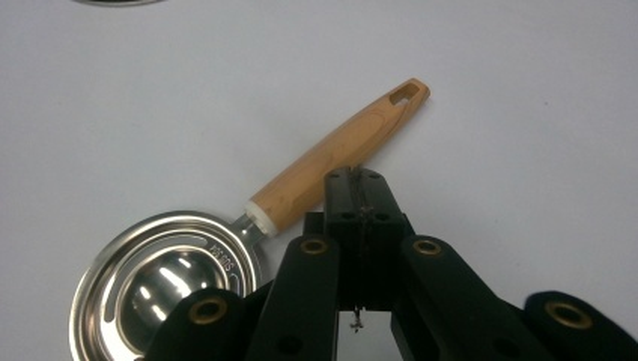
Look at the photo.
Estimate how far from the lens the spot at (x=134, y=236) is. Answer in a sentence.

As far as I can tell, the spot at (x=134, y=236) is 142 mm from the camera.

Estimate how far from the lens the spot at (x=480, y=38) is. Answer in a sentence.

The distance between the lens and the spot at (x=480, y=38) is 221 mm.

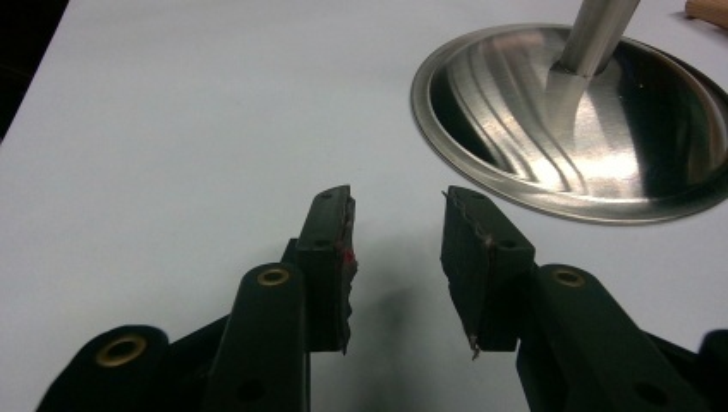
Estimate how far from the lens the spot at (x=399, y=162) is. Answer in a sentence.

As far as I can tell, the spot at (x=399, y=162) is 156 mm from the camera.

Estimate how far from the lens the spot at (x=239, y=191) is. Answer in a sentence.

The distance between the lens and the spot at (x=239, y=191) is 150 mm.

